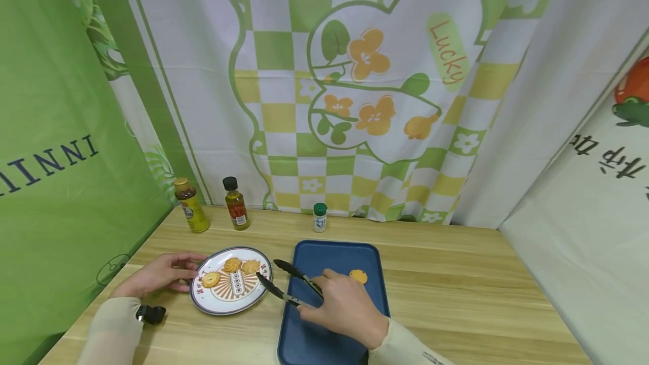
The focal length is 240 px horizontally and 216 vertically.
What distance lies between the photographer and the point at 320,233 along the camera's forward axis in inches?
27.59

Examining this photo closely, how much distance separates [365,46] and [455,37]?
0.15m

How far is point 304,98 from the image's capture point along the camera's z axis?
0.52m

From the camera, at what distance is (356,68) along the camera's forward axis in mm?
456

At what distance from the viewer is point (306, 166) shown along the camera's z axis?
2.053ft

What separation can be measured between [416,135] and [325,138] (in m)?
0.20

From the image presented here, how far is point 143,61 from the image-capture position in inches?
19.79

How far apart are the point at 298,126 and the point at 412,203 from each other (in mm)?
443

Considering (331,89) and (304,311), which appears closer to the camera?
(304,311)

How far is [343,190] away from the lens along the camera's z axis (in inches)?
27.04

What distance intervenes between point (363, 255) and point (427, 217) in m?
0.25

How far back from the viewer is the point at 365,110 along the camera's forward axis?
0.52 meters

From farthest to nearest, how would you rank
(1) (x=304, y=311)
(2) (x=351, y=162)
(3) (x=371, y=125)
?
(2) (x=351, y=162) → (3) (x=371, y=125) → (1) (x=304, y=311)

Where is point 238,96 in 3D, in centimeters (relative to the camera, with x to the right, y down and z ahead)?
(-17.3, -19.8, 51.2)

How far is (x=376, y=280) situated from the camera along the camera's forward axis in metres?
0.58

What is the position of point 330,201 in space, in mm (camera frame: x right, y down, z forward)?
(30, 61, 717)

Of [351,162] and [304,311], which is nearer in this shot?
[304,311]

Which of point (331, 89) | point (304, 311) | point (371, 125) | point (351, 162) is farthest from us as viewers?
point (351, 162)

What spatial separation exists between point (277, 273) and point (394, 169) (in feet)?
1.32

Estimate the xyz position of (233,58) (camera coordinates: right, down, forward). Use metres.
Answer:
(-0.165, -0.260, 0.463)

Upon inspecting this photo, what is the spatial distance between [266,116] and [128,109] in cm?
34.9

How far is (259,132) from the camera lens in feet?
1.86
